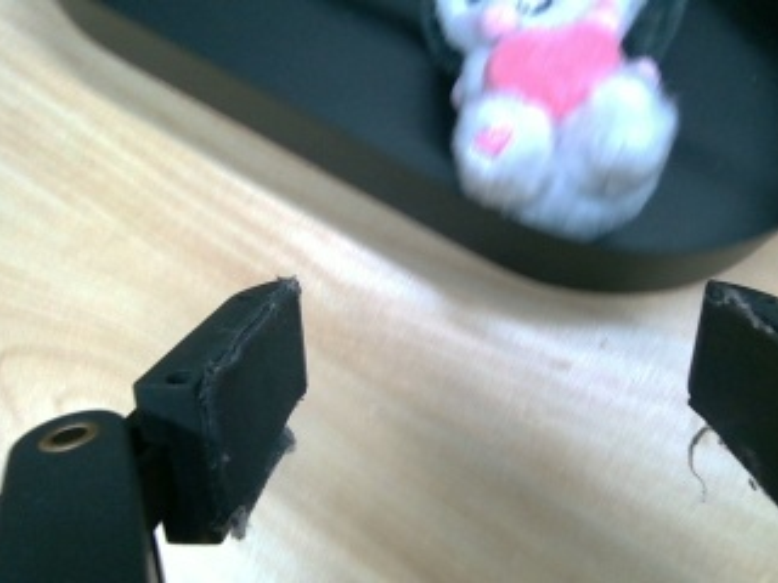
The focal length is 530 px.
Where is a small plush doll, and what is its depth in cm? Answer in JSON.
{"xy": [567, 115], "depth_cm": 11.8}
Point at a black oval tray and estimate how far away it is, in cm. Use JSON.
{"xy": [312, 66], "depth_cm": 17.7}
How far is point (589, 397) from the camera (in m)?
0.143
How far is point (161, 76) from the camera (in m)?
0.171
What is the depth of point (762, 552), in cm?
13.0
